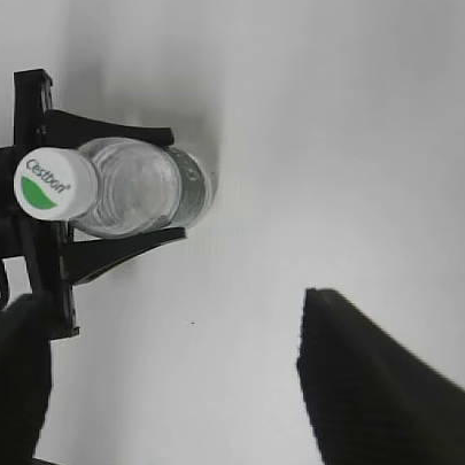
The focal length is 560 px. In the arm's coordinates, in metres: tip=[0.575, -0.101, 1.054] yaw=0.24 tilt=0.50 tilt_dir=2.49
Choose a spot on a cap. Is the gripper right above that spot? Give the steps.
Cap: pixel (55, 179)
Where the gripper would land: (301, 235)
Offset right in the image ≈ -0.088 m
Offset up in the image ≈ 0.036 m
Image right, in the arm's axes = (cos(yaw), sin(yaw)) = (cos(0.24), sin(0.24)) = (0.971, 0.238)
Image up, in the arm's axes = (-sin(yaw), cos(yaw)) = (-0.238, 0.971)
Move = offset right · image right + offset up · image up = -0.088 · (0.971, 0.238) + 0.036 · (-0.238, 0.971) = (-0.094, 0.014) m
Goal = tip + move = (0.575, -0.101) + (-0.094, 0.014) = (0.481, -0.087) m
Distance to move = √((-0.094)² + 0.014²) = 0.095 m
Lined up (within 0.02 m)? 0.095 ≥ 0.02, so no
